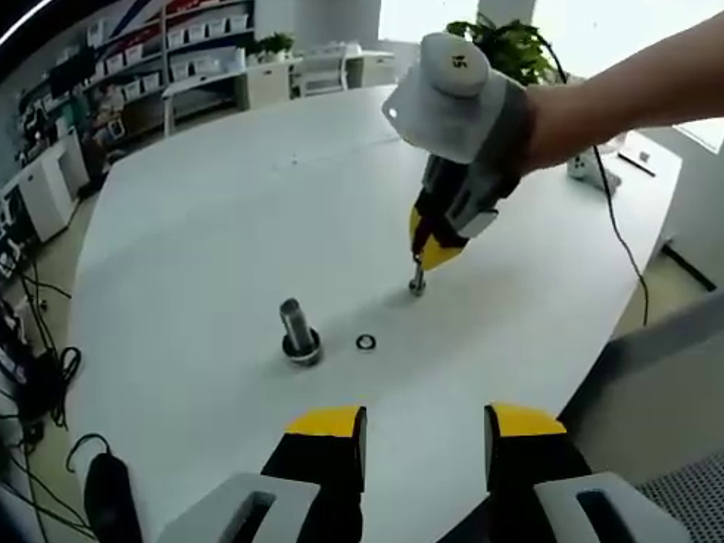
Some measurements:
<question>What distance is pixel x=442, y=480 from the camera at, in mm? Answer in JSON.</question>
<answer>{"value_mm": 195}</answer>
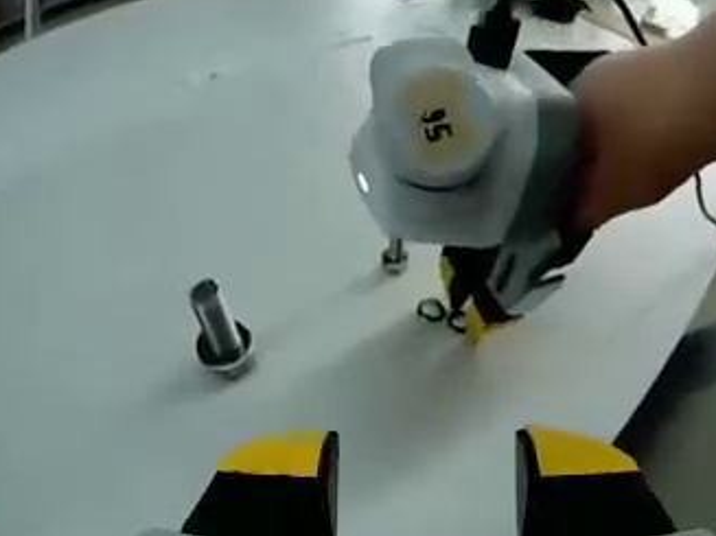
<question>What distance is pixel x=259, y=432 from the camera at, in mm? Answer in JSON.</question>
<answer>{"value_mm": 255}</answer>
